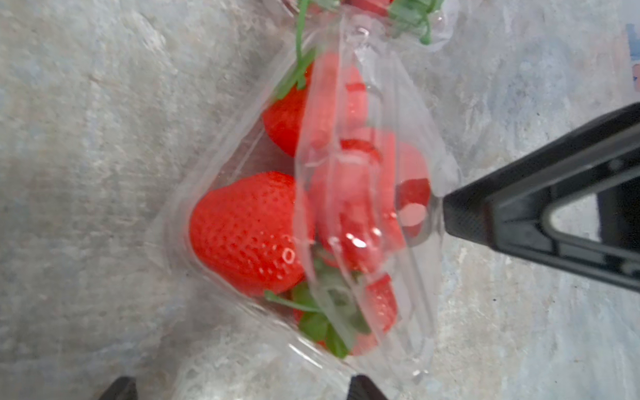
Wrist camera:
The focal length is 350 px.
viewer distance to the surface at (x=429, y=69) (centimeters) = 23.7
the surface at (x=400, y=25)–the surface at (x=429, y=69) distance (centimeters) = 7.6
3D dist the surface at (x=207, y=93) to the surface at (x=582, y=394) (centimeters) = 36.6
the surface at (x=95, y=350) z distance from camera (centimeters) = 9.7
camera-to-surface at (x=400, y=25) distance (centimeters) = 16.8
